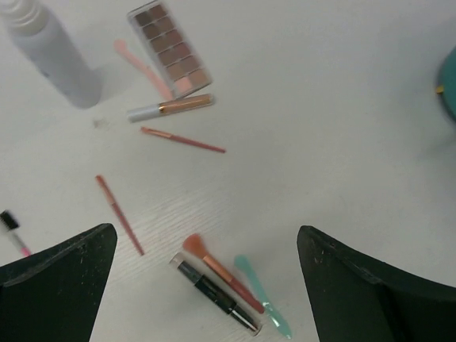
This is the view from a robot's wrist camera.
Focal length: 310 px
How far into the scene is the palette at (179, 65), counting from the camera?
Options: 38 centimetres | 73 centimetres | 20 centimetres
38 centimetres

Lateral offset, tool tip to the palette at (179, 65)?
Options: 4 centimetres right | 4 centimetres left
4 centimetres left

